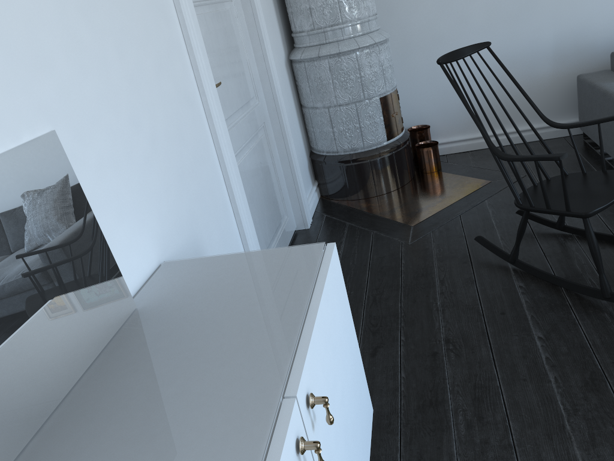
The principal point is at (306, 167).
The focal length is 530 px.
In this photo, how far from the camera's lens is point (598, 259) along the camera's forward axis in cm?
208

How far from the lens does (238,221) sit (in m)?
2.30

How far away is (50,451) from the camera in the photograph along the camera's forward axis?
8133 mm

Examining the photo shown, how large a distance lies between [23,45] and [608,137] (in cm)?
322

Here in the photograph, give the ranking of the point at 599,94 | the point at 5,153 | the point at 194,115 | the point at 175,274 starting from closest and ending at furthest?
the point at 5,153
the point at 194,115
the point at 599,94
the point at 175,274

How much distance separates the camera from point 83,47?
143 cm

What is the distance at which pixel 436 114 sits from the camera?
412cm

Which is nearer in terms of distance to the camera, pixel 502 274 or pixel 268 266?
pixel 502 274

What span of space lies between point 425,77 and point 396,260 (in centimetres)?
175

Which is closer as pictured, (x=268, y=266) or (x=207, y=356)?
(x=207, y=356)

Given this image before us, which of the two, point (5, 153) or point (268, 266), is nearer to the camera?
point (5, 153)

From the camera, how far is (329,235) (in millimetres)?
3267

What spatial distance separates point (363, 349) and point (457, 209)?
4.38 ft

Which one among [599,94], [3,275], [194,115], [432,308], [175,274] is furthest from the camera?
[175,274]

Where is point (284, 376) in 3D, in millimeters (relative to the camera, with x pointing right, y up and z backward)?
(-397, -3688, -9320)

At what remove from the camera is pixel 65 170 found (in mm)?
1263

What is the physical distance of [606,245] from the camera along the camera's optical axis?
2.50 meters

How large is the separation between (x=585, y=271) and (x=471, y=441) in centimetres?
108

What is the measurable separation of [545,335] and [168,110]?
164 cm

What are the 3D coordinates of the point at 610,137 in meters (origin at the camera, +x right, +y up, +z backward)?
(1.84, 0.18, -3.21)

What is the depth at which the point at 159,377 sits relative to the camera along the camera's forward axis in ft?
30.3

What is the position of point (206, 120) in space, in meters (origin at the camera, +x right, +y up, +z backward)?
(-0.41, 0.19, -2.16)

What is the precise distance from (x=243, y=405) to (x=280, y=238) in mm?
7032
